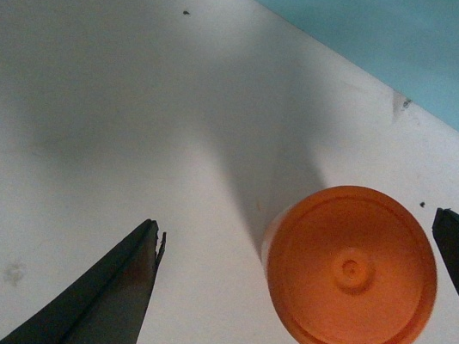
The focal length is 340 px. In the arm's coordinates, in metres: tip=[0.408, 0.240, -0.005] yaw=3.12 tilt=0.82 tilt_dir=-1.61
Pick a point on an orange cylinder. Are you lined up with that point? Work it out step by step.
Orange cylinder: at (348, 267)
Going straight down, the gripper lands at: (281, 222)
Offset right in the picture ~ 0.017 m
Offset up in the picture ~ -0.012 m
Picture right, in the arm's axes = (cos(yaw), sin(yaw)) = (cos(3.12), sin(3.12)) = (-1.000, 0.022)
Picture up, in the arm's axes = (-sin(yaw), cos(yaw)) = (-0.022, -1.000)
Move = offset right * picture right + offset up * picture up = 0.017 * (-1.000, 0.022) + (-0.012) * (-0.022, -1.000) = (-0.017, 0.012) m
New position = tip + move = (0.408, 0.240) + (-0.017, 0.012) = (0.391, 0.252) m
Length of the move = sqrt((-0.017)**2 + 0.012**2) = 0.021 m
Lined up (within 0.02 m)? 0.021 >= 0.02, so no
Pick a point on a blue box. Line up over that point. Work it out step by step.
Blue box: at (392, 4)
Going straight down, the gripper lands at: (281, 222)
Offset right in the picture ~ 0.042 m
Offset up in the picture ~ 0.082 m
Picture right, in the arm's axes = (cos(yaw), sin(yaw)) = (cos(3.12), sin(3.12)) = (-1.000, 0.022)
Picture up, in the arm's axes = (-sin(yaw), cos(yaw)) = (-0.022, -1.000)
Move = offset right * picture right + offset up * picture up = 0.042 * (-1.000, 0.022) + 0.082 * (-0.022, -1.000) = (-0.044, -0.081) m
New position = tip + move = (0.408, 0.240) + (-0.044, -0.081) = (0.364, 0.159) m
Length of the move = sqrt((-0.044)**2 + (-0.081)**2) = 0.092 m
Already lined up (within 0.02 m)? 0.092 >= 0.02, so no
